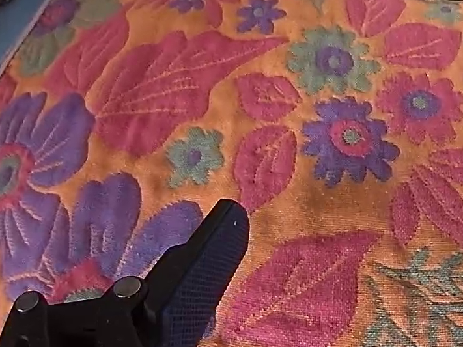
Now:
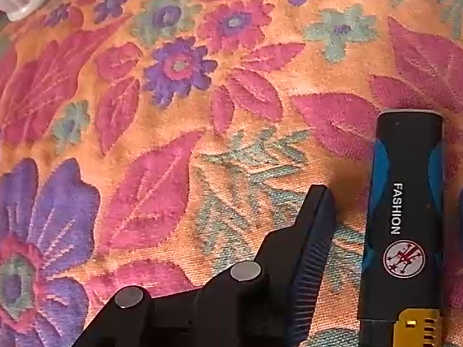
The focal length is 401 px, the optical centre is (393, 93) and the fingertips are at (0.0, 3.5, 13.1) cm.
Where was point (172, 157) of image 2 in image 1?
[337, 254]
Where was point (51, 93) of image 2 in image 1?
[170, 99]
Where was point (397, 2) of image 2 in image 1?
out of view
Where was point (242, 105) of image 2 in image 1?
[429, 216]
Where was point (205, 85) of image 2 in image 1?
[384, 175]
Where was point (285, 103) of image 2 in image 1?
out of view
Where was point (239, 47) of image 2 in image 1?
[427, 139]
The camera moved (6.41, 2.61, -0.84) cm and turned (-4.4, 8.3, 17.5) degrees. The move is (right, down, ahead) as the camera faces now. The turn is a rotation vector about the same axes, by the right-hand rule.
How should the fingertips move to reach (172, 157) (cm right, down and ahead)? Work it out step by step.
Match in image 1: (337, 254)
Lens distortion: too large to triangulate
Depth by eye ≈ 13.6 cm
Right of the camera ≈ -8.5 cm
Down from the camera ≈ 2.4 cm
From the fingertips = (right, down, depth) - fingertips = (-8.5, 2.4, 13.6) - (0.0, 3.5, 13.1) = (-8.5, -1.1, 0.5) cm
Between the fingers? no
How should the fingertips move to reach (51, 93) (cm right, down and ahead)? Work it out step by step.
Match in image 1: (170, 99)
Lens distortion: too large to triangulate
Depth by eye ≈ 15.9 cm
Right of the camera ≈ -18.6 cm
Down from the camera ≈ 0.0 cm
From the fingertips = (right, down, depth) - fingertips = (-18.6, 0.0, 15.9) - (0.0, 3.5, 13.1) = (-18.6, -3.5, 2.8) cm
Between the fingers? no
